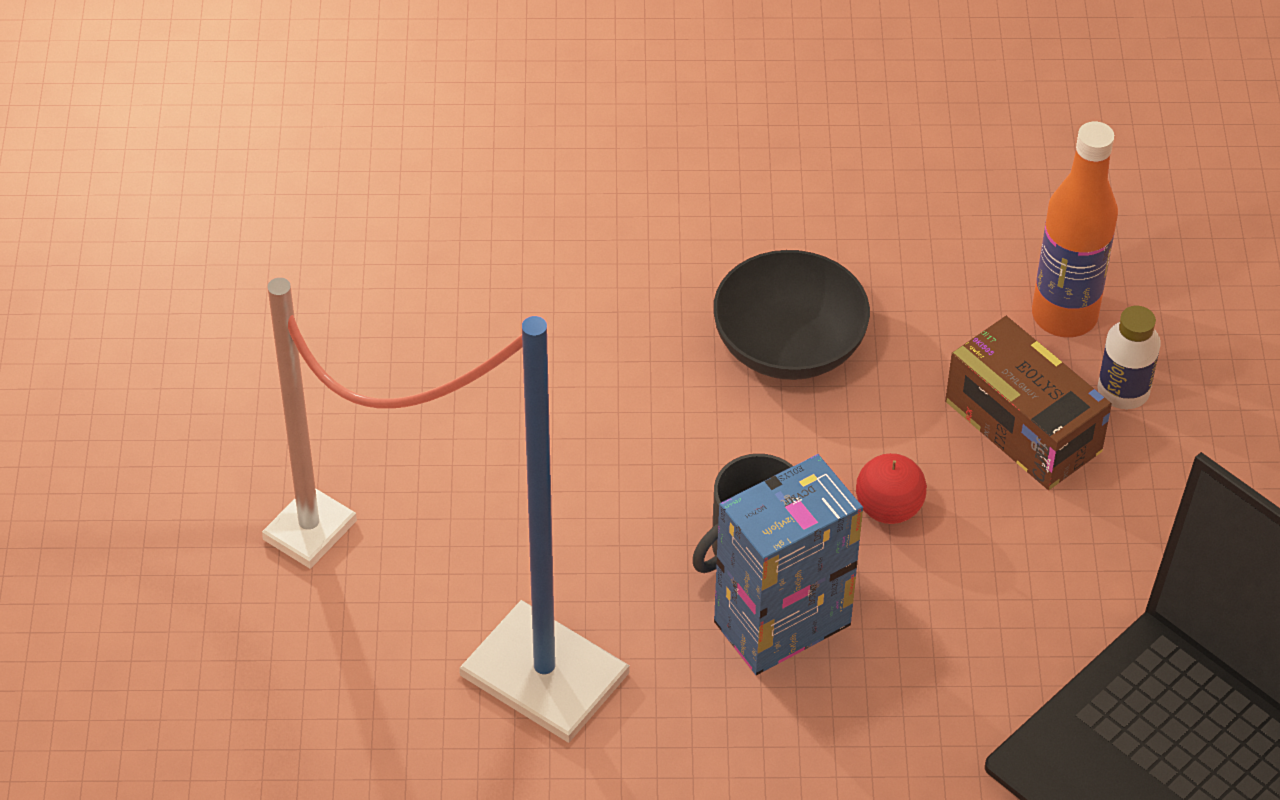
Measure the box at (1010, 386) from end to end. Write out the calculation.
Real size ~ 14.7 cm
Endpoints: (962, 345), (1092, 457)
Size in pixels = sqrt((1092 - 962)**2 + (457 - 345)**2) = 172 px
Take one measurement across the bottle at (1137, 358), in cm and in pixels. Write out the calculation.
Real size ~ 4.5 cm
Endpoints: (1104, 352), (1156, 362)
Size in pixels = sqrt((1156 - 1104)**2 + (362 - 352)**2) = 53 px
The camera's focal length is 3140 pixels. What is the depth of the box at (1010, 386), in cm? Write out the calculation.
Depth = focal length * real size / size in pixels = 3140 * 14.7 / 172 = 268.4 cm
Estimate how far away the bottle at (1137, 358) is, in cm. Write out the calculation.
Depth = focal length * real size / size in pixels = 3140 * 4.5 / 53 = 266.6 cm
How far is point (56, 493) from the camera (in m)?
2.681
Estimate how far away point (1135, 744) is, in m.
2.516
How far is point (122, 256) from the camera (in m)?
2.849
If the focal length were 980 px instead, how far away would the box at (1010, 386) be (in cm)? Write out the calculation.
Depth = focal length * real size / size in pixels = 980 * 14.7 / 172 = 83.8 cm
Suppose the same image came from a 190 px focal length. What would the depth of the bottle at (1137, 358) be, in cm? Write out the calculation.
Depth = focal length * real size / size in pixels = 190 * 4.5 / 53 = 16.1 cm
